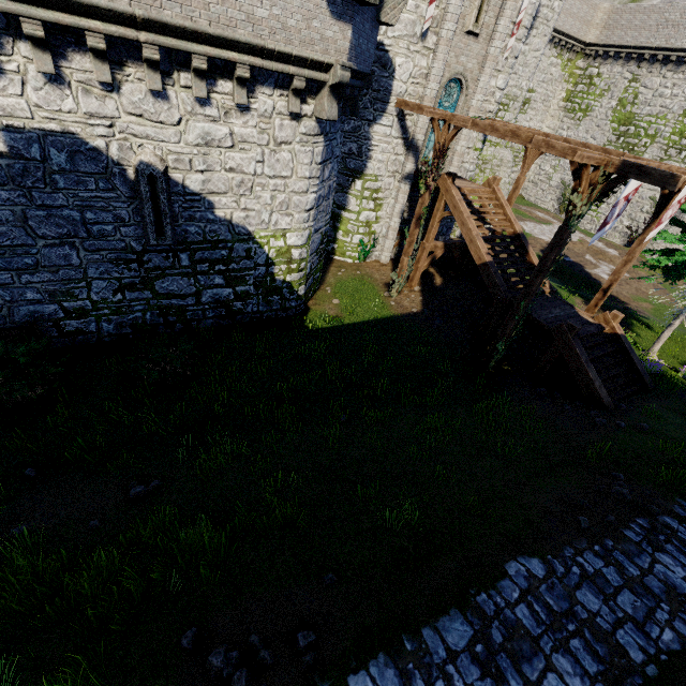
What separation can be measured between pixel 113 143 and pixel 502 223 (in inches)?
588

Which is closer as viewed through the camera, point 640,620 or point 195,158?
point 640,620

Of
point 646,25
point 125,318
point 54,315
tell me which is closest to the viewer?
point 54,315

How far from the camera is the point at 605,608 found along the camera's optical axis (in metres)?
5.01

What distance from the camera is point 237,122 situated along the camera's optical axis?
9.34 m

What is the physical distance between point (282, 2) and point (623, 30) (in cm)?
3754

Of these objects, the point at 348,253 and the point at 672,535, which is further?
the point at 348,253

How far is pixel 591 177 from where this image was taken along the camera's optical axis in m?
9.23

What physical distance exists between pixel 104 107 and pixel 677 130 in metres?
39.5

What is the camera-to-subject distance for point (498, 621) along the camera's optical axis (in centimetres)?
482

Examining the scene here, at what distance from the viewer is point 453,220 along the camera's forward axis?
21.4 m

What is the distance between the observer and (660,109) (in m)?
28.1

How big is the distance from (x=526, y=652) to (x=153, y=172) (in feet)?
40.1

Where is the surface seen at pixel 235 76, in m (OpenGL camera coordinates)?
(-2.68, 6.62, -8.52)

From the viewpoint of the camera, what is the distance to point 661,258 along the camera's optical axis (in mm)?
13344

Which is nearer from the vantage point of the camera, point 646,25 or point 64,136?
point 64,136

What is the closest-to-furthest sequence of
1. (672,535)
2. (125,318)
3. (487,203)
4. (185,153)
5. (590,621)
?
(590,621)
(672,535)
(185,153)
(125,318)
(487,203)

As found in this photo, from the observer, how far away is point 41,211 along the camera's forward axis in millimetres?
8547

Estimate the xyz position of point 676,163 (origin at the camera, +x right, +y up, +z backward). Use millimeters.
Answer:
(27074, 14558, -27812)

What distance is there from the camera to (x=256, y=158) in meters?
10.1

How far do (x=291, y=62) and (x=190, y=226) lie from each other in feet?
17.0

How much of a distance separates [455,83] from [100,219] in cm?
1617

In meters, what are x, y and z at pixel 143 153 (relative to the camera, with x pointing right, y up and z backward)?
(-5.10, 4.83, -8.76)
